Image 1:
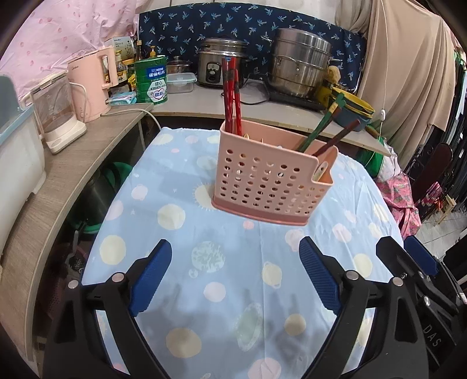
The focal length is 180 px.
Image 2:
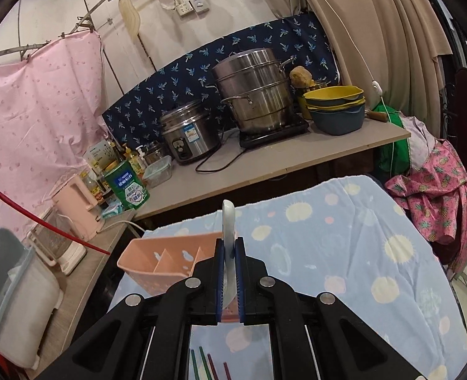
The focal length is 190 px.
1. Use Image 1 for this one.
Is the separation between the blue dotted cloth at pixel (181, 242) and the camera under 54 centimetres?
Yep.
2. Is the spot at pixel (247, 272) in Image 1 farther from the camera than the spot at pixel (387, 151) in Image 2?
Nope.
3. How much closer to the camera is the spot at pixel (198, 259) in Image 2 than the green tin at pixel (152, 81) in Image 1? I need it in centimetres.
26 centimetres.
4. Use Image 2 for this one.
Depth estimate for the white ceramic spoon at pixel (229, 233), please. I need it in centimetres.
11 centimetres.
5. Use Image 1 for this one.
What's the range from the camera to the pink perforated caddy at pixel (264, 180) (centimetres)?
25 centimetres.
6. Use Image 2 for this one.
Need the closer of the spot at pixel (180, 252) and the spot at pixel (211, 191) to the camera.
The spot at pixel (180, 252).
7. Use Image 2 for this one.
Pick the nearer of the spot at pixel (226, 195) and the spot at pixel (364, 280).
The spot at pixel (364, 280).
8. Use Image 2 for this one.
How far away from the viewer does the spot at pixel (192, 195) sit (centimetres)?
61 centimetres.
